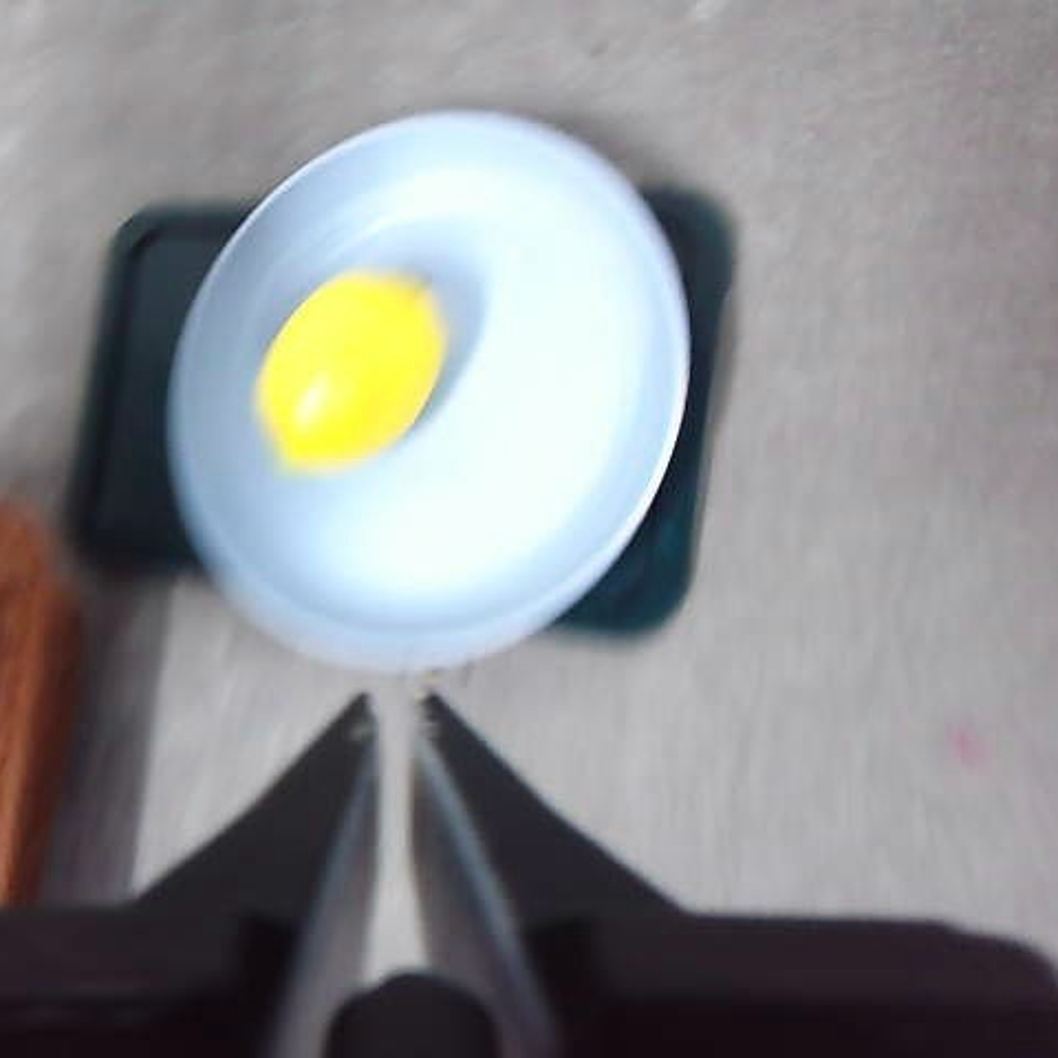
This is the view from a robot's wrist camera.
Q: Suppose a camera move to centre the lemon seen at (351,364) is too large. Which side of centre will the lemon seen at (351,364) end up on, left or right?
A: right
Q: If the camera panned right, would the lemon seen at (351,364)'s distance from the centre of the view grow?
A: yes
